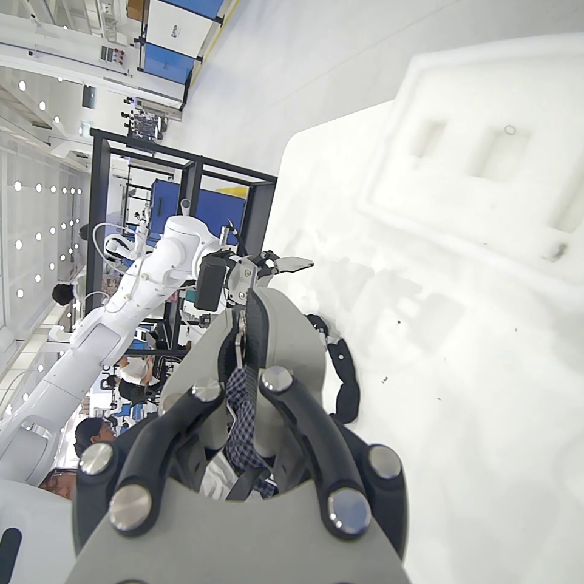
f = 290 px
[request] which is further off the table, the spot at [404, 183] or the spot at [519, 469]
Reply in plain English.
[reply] The spot at [404, 183] is higher.
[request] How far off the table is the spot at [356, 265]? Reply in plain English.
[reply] It's 0 millimeters up.
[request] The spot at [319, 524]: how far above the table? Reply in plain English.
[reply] Its height is 309 millimeters.
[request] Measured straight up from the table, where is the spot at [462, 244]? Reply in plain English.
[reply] Its height is 37 millimeters.
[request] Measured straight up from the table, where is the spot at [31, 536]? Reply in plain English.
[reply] Its height is 440 millimeters.
